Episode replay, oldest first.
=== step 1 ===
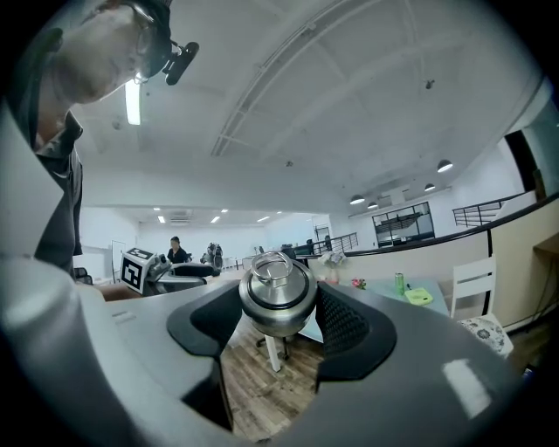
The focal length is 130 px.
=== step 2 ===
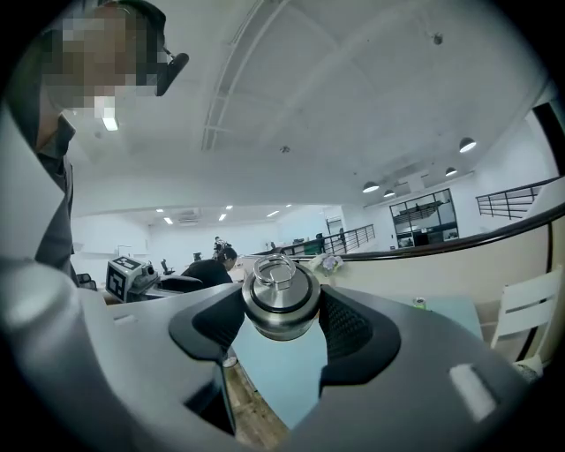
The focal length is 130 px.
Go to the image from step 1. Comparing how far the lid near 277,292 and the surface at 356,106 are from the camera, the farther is the surface at 356,106.
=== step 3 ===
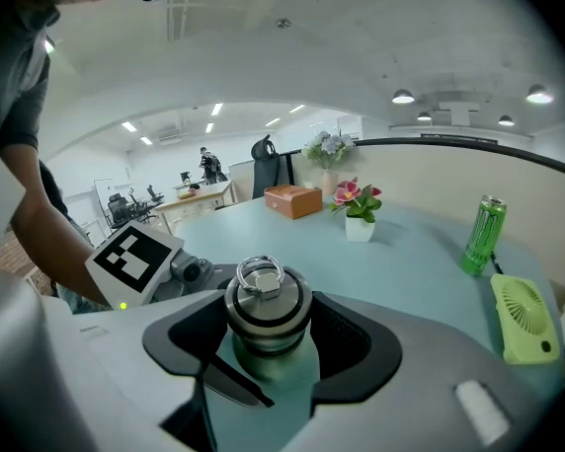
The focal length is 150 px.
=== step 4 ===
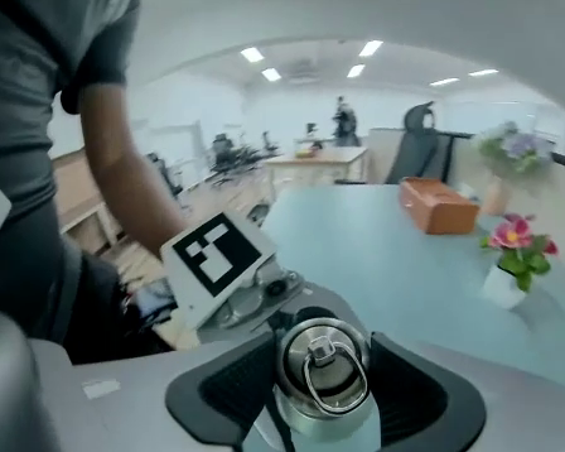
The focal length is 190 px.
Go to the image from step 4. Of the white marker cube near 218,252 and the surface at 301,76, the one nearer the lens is the white marker cube near 218,252.
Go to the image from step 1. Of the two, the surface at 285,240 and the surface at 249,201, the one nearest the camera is the surface at 249,201.
